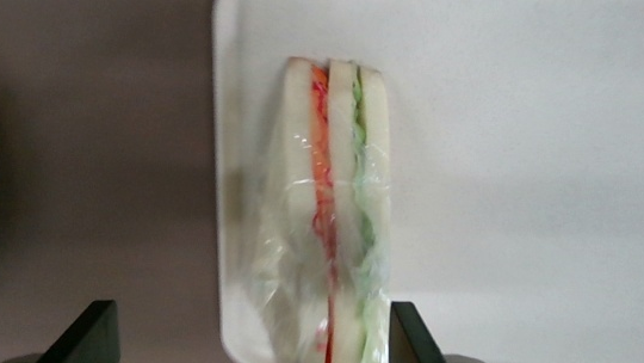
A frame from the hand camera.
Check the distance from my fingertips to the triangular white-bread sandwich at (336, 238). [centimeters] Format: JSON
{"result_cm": 4.8}
